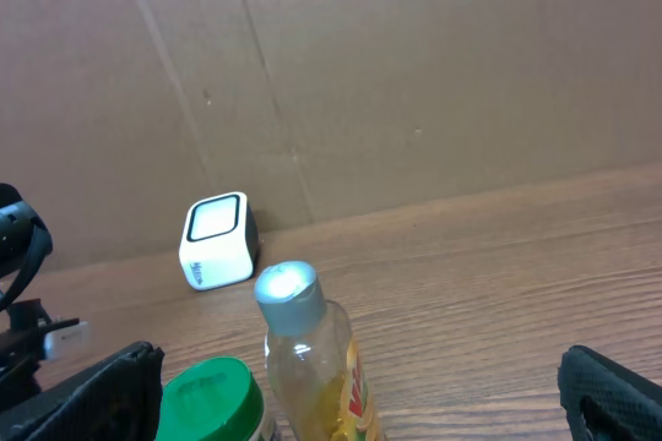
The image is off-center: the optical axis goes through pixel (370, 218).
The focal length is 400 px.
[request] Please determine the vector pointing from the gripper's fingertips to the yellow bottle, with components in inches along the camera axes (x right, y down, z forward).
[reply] (-1.1, 1.3, 3.9)
